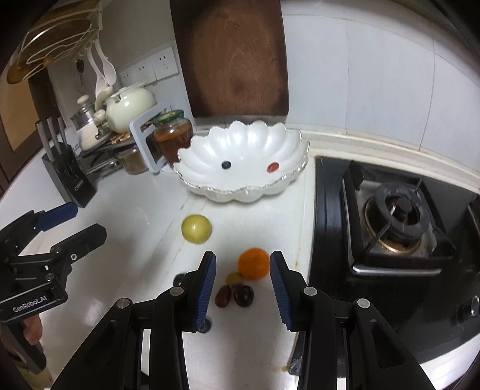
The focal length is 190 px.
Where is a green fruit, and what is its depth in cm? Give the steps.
Location: (196, 227)
Endpoints: (181, 229), (212, 229)
Apparent span = 212 − 181 = 31 px
True span ≈ 4.9 cm
Depth = focal length × true span / apparent span = 190 × 4.9 / 31 = 30.0 cm
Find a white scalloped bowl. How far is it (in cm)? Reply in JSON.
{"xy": [258, 138], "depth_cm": 46.1}
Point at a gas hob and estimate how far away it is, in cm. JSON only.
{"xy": [396, 216], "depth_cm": 22.1}
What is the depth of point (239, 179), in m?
0.390
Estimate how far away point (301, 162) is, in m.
0.342
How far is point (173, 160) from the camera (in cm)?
44.9
